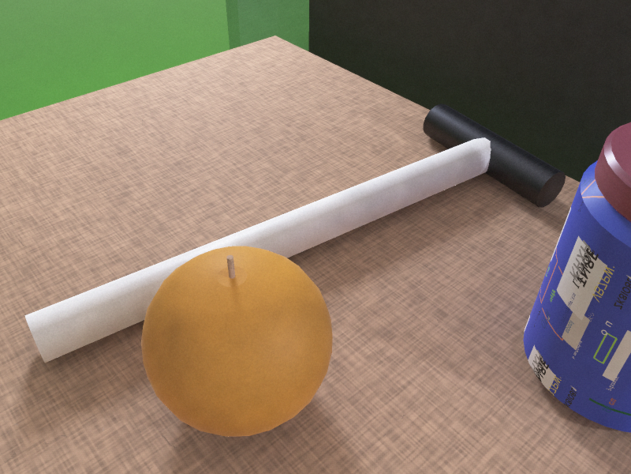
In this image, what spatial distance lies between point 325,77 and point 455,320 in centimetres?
30.3

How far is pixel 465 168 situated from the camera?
38.7cm

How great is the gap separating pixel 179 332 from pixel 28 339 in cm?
12.6

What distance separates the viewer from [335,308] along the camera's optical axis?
314mm

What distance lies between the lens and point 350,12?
0.589 metres

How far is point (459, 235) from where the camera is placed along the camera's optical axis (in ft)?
1.191

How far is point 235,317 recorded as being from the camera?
0.701 ft

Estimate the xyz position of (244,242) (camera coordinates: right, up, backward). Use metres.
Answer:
(-0.039, -0.003, -0.317)

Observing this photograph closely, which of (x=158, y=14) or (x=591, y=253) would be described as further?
(x=158, y=14)

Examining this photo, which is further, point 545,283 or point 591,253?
point 545,283

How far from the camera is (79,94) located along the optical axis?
1.876 meters

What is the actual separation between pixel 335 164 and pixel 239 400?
241 millimetres

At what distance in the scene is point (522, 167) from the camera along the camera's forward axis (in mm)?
380

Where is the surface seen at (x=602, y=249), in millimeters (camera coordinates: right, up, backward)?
(108, -5, -217)

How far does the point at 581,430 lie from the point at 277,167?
0.843ft

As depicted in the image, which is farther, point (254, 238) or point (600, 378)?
point (254, 238)

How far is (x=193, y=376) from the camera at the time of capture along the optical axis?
21.2 centimetres
